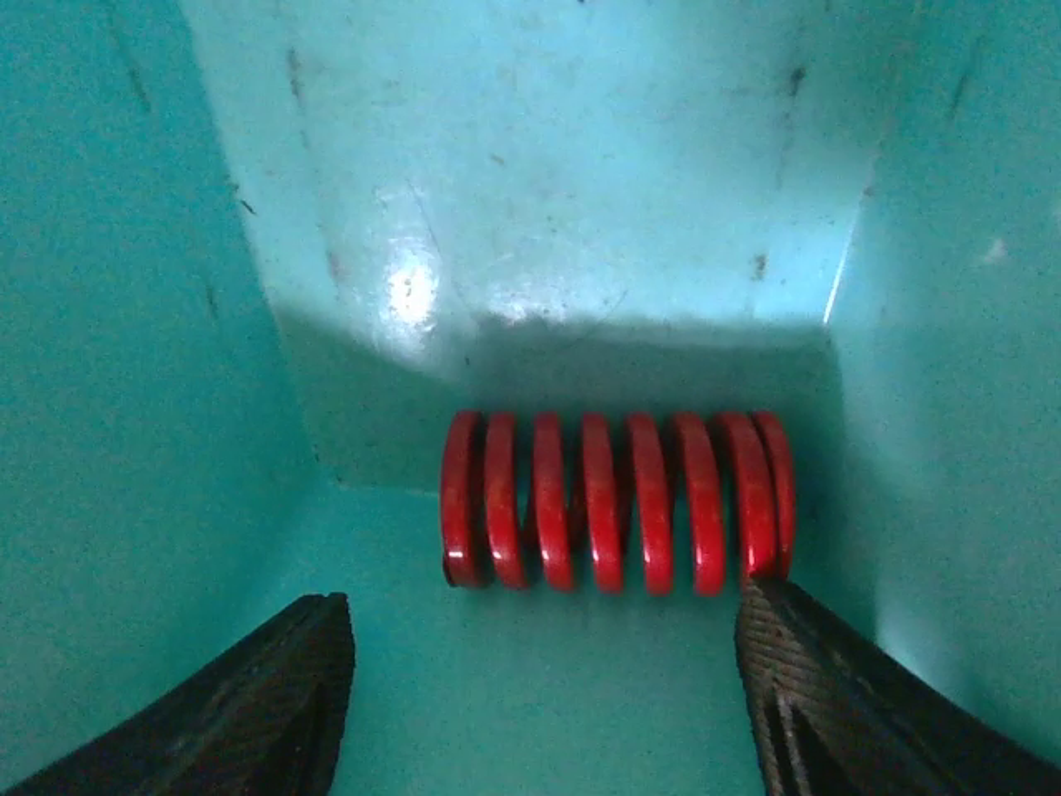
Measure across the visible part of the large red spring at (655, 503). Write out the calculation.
Actual size: about 5.2 cm
Edge pixels: (440, 503), (793, 503)
Apparent size = 793 - 440 = 353 px
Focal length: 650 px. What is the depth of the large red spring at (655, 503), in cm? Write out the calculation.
Depth = focal length * actual size / apparent size = 650 * 5.2 / 353 = 9.6 cm
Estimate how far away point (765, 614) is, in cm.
8.2
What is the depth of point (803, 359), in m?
0.101
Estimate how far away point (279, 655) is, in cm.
7.1
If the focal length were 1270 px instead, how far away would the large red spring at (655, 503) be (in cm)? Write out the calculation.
Depth = focal length * actual size / apparent size = 1270 * 5.2 / 353 = 18.7 cm
